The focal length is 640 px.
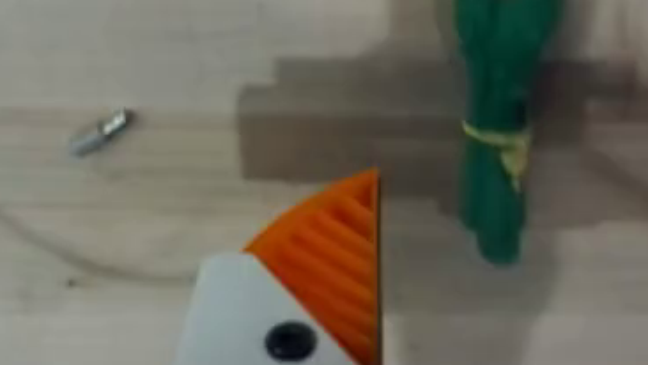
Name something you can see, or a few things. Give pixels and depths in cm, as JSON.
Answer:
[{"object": "vegetable", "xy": [503, 100], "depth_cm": 20.5}]

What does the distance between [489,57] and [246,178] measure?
9.5 centimetres

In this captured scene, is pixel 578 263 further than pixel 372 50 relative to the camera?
Yes

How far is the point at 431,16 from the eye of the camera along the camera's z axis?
209 mm

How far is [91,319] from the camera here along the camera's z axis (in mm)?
268

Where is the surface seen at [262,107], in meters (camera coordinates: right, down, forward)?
(-0.021, -0.026, 0.224)

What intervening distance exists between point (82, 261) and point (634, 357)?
0.771 ft

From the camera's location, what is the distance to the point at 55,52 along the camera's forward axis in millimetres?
217

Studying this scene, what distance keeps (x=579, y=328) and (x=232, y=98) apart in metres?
0.173

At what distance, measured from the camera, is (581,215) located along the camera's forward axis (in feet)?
0.792

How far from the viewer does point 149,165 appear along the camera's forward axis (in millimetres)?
235

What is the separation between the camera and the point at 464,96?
221 millimetres

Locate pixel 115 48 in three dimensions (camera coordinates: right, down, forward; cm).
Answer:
(-6.7, -4.3, 21.6)

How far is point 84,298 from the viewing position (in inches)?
10.36

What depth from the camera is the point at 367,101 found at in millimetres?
222

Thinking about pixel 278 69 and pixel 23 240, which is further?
pixel 23 240

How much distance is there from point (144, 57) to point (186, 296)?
9.8cm
